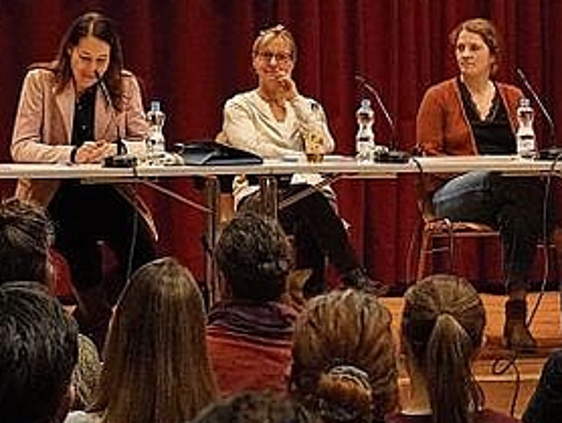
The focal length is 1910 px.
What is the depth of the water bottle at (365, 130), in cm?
604.7
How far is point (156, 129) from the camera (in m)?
6.059
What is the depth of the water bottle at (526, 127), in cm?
605.5
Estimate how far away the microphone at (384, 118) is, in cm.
599.6
